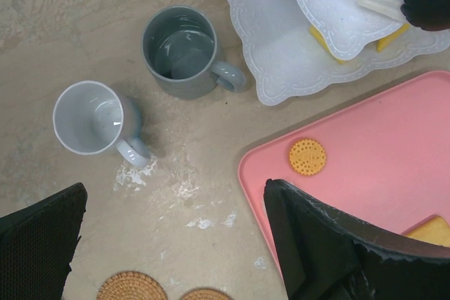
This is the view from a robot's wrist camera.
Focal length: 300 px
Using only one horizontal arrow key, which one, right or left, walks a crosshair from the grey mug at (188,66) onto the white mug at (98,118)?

left

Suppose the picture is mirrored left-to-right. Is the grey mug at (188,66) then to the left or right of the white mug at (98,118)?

left

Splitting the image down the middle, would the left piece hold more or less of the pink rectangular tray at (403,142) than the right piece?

less

